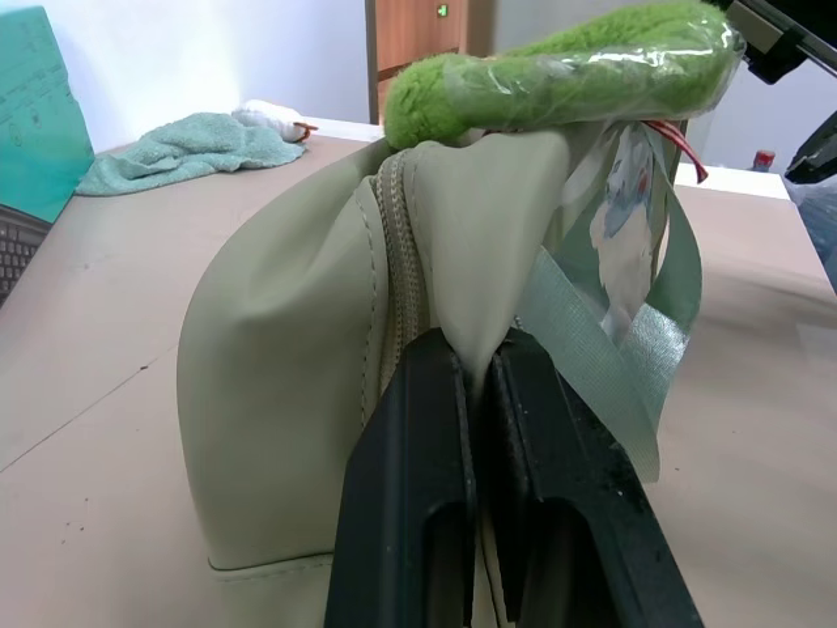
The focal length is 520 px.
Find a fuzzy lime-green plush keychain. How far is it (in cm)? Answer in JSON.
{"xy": [646, 62], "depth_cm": 10.2}
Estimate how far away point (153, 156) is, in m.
0.57
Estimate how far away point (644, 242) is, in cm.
19.1
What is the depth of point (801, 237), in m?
0.45
